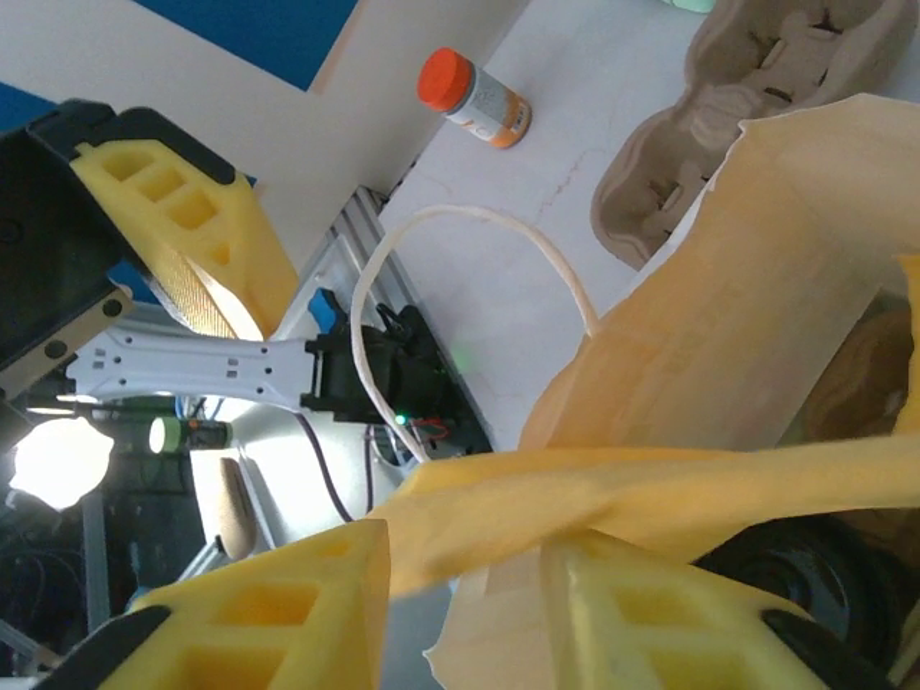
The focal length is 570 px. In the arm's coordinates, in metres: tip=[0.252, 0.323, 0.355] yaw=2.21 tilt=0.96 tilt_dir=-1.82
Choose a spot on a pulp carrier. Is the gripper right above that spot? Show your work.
Pulp carrier: pixel (719, 130)
Going straight down, the gripper lands at: (469, 546)
Error right in the picture ≈ -0.025 m (as if seen from straight overhead; perspective puts the point's pixel right of the landing spot)
Error up in the picture ≈ 0.219 m
Picture right, in the arm's axes = (cos(yaw), sin(yaw)) = (cos(2.21), sin(2.21)) = (-0.597, 0.803)
Picture up, in the arm's axes = (-sin(yaw), cos(yaw)) = (-0.803, -0.597)
Move = error right · picture right + error up · picture up = -0.025 · (-0.597, 0.803) + 0.219 · (-0.803, -0.597) = (-0.161, -0.151) m
New position = tip + move = (0.252, 0.323) + (-0.161, -0.151) = (0.091, 0.172) m
Distance to move = √((-0.161)² + (-0.151)²) = 0.221 m
Lined up (within 0.02 m)? 0.221 ≥ 0.02, so no
